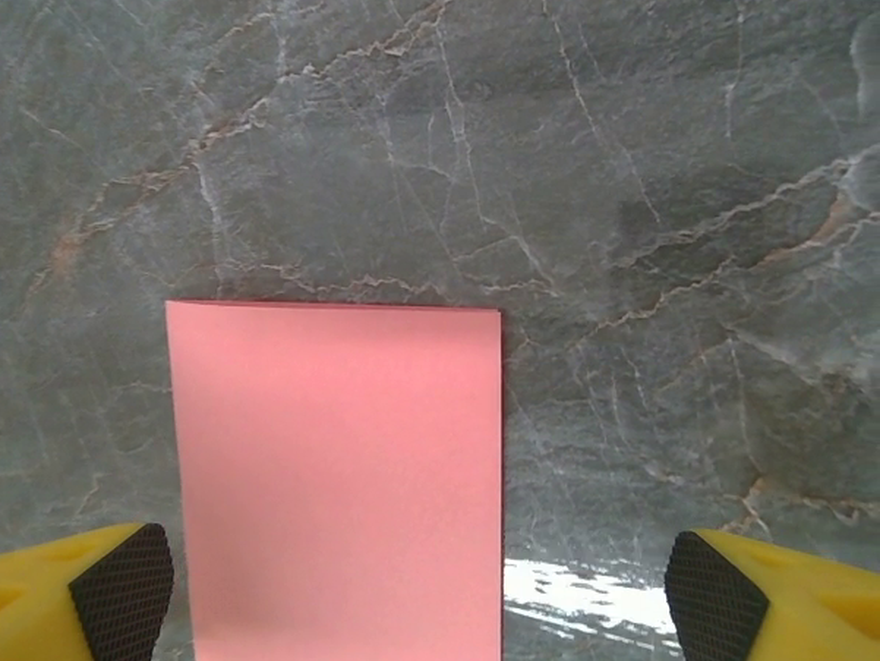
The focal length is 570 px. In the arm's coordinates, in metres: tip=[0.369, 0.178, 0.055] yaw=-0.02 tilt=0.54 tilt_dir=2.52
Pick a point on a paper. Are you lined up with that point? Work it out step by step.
Paper: at (341, 425)
Spot straight below the gripper: (494, 471)
Gap right in the picture ≈ -0.039 m
Gap up in the picture ≈ 0.005 m
Picture right, in the arm's axes = (cos(yaw), sin(yaw)) = (cos(-0.02), sin(-0.02)) = (1.000, -0.020)
Picture up, in the arm's axes = (-sin(yaw), cos(yaw)) = (0.020, 1.000)
Move = gap right · picture right + gap up · picture up = -0.039 · (1.000, -0.020) + 0.005 · (0.020, 1.000) = (-0.039, 0.006) m
Goal = tip + move = (0.369, 0.178) + (-0.039, 0.006) = (0.330, 0.184) m
Distance to move = √((-0.039)² + 0.006²) = 0.039 m
Lined up (within 0.02 m)? 0.039 ≥ 0.02, so no
